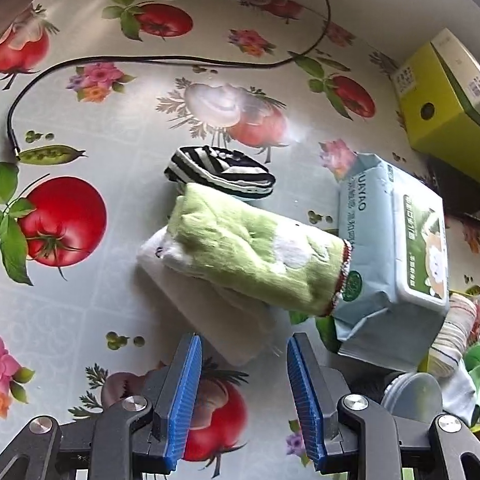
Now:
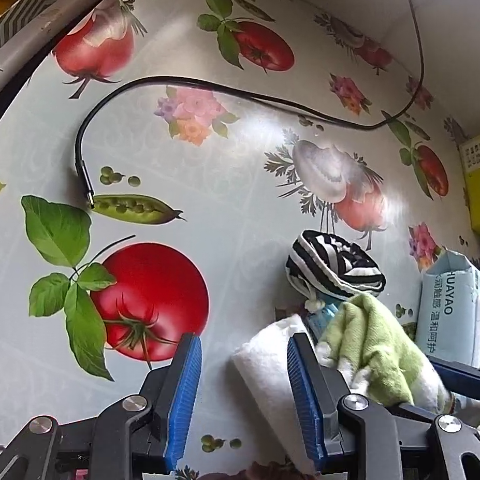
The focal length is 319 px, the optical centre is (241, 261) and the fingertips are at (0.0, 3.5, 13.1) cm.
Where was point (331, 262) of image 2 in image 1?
[205, 164]
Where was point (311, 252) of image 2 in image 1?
[185, 159]
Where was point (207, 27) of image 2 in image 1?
[111, 16]
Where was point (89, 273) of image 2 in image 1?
[16, 205]
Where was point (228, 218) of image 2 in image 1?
[122, 150]
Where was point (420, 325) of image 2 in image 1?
[340, 229]
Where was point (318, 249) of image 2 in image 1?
[192, 156]
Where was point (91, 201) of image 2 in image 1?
[18, 155]
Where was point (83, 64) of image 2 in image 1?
[11, 64]
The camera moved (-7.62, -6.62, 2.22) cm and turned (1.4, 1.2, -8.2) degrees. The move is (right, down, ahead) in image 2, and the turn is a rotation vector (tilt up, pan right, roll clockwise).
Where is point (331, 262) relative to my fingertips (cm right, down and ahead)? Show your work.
Same point in image 1: (205, 164)
Lens distortion: small
Without the rotation = (205, 164) rotated by (-1.4, -1.2, 8.2) degrees = (212, 168)
Shift in x = 212 - 331 = -119 px
Pixels from centre = 212 - 241 = -29 px
Depth = (focal length × move right - pixels from centre × move ahead) / shift = (319 × (-7.62) - (-29) × 2.22) / (-119) = (-2430.78 - (-64.38)) / (-119) = -2366.4 / (-119) = 19.9 cm
Right of the camera ≈ 5.8 cm
Down from the camera ≈ 0.1 cm
Offset = (right, down, depth) - fingertips = (5.8, 0.1, 19.9) - (0.0, 3.5, 13.1) = (5.8, -3.4, 6.8) cm
Between the fingers? no
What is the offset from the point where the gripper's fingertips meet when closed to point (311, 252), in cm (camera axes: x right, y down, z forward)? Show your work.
Same point in image 1: (185, 159)
Lens distortion: small
Without the rotation = (185, 159) rotated by (-1.4, -1.2, 8.2) degrees = (193, 160)
Shift in x = 193 - 311 = -118 px
Pixels from centre = 193 - 241 = -48 px
Depth = (focal length × move right - pixels from centre × move ahead) / shift = (319 × (-7.62) - (-48) × 2.22) / (-118) = (-2430.78 - (-106.56)) / (-118) = -2324.22 / (-118) = 19.7 cm
Right of the camera = (x - centre x) × depth / focal length = (311 - 241) × 19.7 / 319 = 4.3 cm
Down from the camera = (y - centre y) × depth / focal length = (252 - 261) × 19.7 / 319 = -0.6 cm
Offset = (right, down, depth) - fingertips = (4.3, -0.6, 19.7) - (0.0, 3.5, 13.1) = (4.3, -4.1, 6.6) cm
Between the fingers? no
